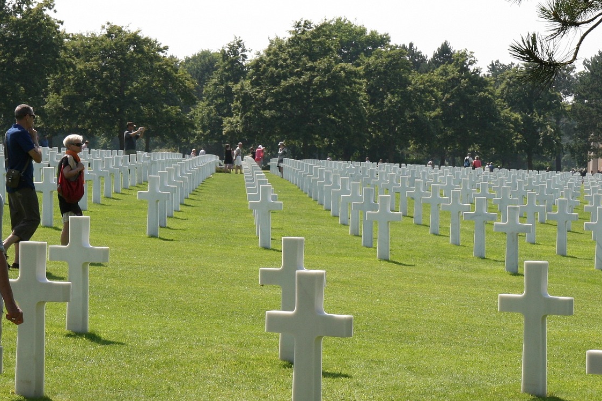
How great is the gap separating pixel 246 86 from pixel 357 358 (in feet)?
216

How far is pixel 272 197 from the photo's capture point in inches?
670

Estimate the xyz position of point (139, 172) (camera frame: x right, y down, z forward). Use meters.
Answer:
(-5.15, -0.89, 32.05)

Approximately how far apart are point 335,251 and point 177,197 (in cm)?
723

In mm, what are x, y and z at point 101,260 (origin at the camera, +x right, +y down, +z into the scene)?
(-1577, 471, 7960)

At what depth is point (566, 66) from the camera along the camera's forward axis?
6372 mm

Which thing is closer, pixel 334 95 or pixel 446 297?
pixel 446 297

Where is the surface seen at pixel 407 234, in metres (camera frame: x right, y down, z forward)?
(2.20, 0.69, 20.48)

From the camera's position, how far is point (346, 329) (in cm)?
532

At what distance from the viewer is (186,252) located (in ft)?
49.1

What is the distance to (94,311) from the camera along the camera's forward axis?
9.16m

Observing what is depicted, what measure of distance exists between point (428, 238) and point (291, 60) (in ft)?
178

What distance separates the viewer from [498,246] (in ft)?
63.0

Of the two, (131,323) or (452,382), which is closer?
(452,382)

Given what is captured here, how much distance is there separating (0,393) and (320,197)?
21504mm

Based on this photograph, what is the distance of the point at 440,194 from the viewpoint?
70.5 ft

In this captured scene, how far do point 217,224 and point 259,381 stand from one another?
1333 cm

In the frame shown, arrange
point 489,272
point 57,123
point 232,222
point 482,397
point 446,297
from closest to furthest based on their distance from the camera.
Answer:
point 482,397 → point 446,297 → point 489,272 → point 232,222 → point 57,123

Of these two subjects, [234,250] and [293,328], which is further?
[234,250]

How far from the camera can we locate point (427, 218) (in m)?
25.5

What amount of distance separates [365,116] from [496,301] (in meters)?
61.7

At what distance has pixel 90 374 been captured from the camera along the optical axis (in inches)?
266

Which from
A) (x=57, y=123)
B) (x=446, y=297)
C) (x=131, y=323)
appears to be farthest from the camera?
(x=57, y=123)
